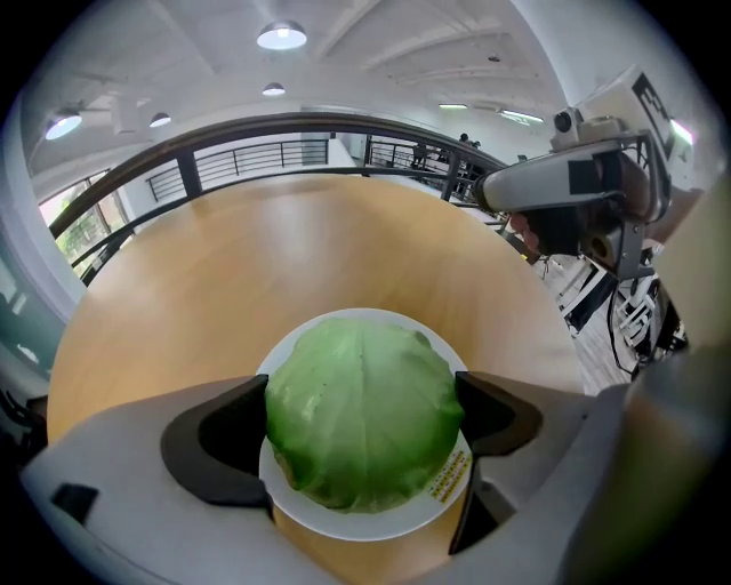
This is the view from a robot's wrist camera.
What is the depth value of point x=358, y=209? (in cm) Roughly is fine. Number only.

32

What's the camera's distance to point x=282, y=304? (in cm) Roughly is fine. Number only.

15

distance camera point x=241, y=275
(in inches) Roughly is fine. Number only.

7

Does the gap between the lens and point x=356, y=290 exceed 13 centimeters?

Yep

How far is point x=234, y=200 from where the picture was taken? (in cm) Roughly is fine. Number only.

35

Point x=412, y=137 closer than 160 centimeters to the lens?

Yep

